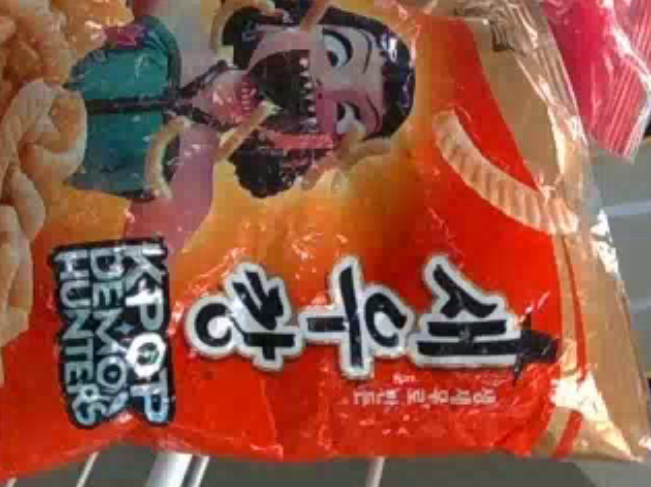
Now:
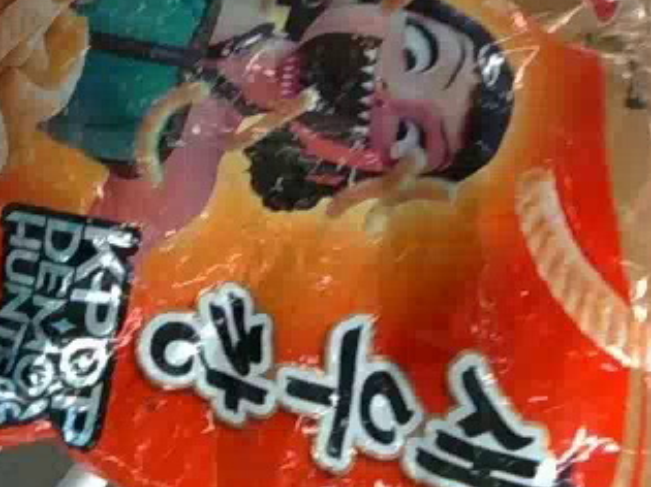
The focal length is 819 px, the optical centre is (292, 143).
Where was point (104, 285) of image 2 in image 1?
[148, 288]
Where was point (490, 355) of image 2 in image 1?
[449, 253]
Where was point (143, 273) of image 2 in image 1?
[175, 272]
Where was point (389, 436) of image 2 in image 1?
[394, 340]
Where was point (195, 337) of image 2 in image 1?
[228, 311]
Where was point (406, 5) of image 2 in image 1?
[319, 20]
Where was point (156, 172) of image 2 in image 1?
[166, 191]
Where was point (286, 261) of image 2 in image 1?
[281, 233]
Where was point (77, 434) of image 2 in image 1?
[156, 413]
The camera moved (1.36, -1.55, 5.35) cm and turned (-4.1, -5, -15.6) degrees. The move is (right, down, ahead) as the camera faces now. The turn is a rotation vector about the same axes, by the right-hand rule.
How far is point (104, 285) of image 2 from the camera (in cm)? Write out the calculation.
Match in image 1: (148, 288)
Lens distortion: small
Corrected for the turn = (148, 288) rotated by (4.1, 5, 15.6) degrees = (196, 194)
Disparity in x = 196 - 104 = 92 px
Pixels from centre = 196 - 292 = -96 px
Depth = (focal length * move right - pixels from centre * move ahead) / disparity = (819 * 1.36 - (-96) * 5.35) / 92 = (1113.84 - (-513.6)) / 92 = 1627.44 / 92 = 17.7 cm
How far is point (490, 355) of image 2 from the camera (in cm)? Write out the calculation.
Match in image 1: (449, 253)
Lens distortion: small
Corrected for the turn = (449, 253) rotated by (4.1, 5, 15.6) degrees = (494, 244)
Disparity in y = 244 - 355 = -111 px
Pixels from centre = 244 - 143 = 101 px
Depth = (focal length * move down - pixels from centre * move ahead) / disparity = (819 * (-1.55) - 101 * 5.35) / (-111) = (-1269.45 - 540.35) / (-111) = -1809.8 / (-111) = 16.3 cm
